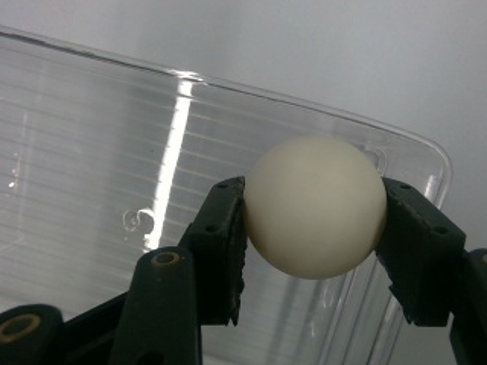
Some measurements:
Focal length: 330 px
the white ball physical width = 3.8 centimeters.
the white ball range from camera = 8.3 centimeters.
